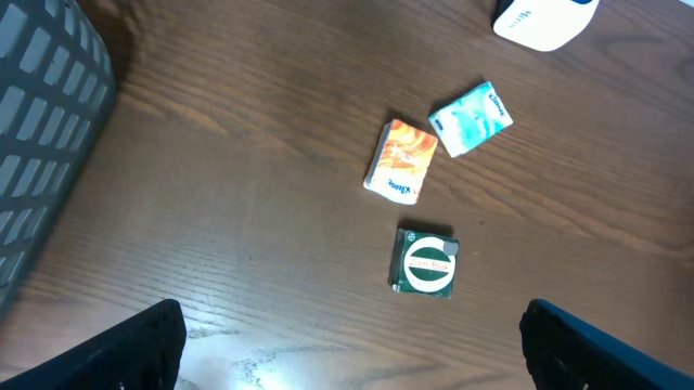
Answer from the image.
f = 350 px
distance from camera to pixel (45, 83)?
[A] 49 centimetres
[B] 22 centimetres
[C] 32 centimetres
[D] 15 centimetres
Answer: [B]
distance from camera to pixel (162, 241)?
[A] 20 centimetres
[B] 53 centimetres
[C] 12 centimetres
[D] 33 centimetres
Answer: [D]
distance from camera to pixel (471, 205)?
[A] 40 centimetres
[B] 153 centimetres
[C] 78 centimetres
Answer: [A]
